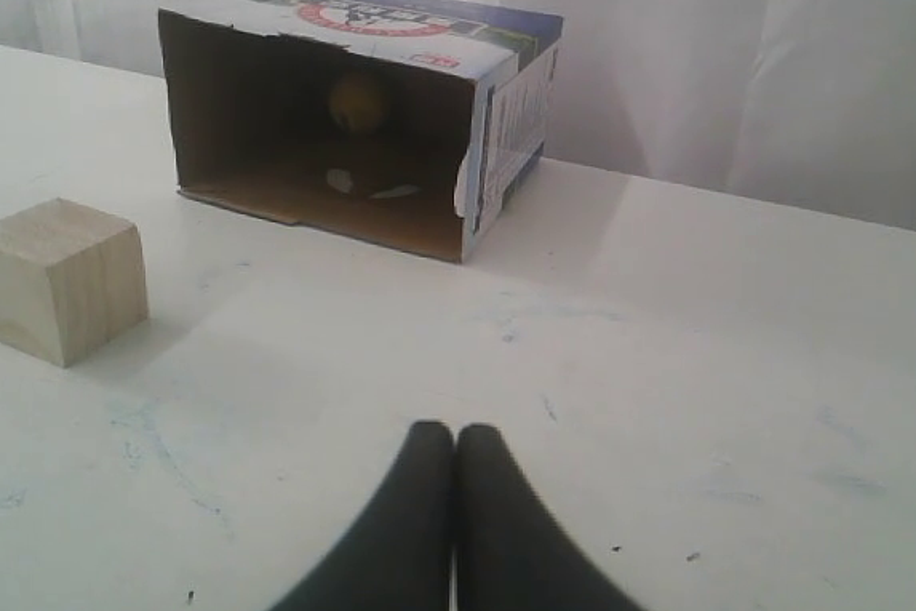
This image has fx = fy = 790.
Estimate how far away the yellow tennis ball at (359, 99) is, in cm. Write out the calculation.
Real size: about 5.9 cm
Opposite edges: (359, 71), (359, 135)
Size in the image = 135 - 71 = 64 px
Depth = focal length * real size / size in the image = 790 * 5.9 / 64 = 72.8 cm
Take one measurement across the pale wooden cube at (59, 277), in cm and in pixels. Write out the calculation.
Real size: about 9.2 cm
Opposite edges: (42, 204), (79, 359)
Size in the image = sqrt((79 - 42)^2 + (359 - 204)^2) = 159 px
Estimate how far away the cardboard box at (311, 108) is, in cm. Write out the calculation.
Real size: about 31.0 cm
Opposite edges: (169, 86), (542, 144)
Size in the image = sqrt((542 - 169)^2 + (144 - 86)^2) = 377 px
Depth = focal length * real size / size in the image = 790 * 31.0 / 377 = 65.0 cm
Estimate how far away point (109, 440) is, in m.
0.38
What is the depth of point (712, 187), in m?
0.78
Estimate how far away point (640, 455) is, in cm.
40.2
